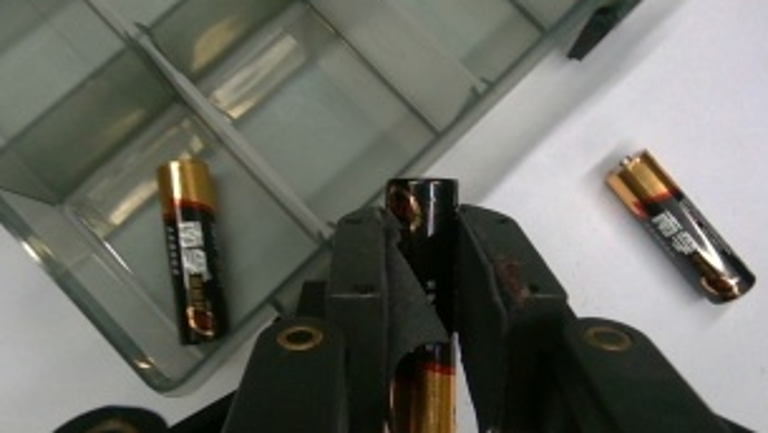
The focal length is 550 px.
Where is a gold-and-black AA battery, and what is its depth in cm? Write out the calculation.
Position in the image: (706, 260)
Edge pixels: (622, 162), (736, 296)
Size in the image = sqrt((736 - 622)^2 + (296 - 162)^2) = 176 px
True size ≈ 7.0 cm
Distance = focal length * true size / size in the image = 550 * 7.0 / 176 = 21.9 cm
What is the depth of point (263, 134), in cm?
21.5
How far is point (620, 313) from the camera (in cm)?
20.6
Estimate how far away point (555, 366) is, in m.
0.074
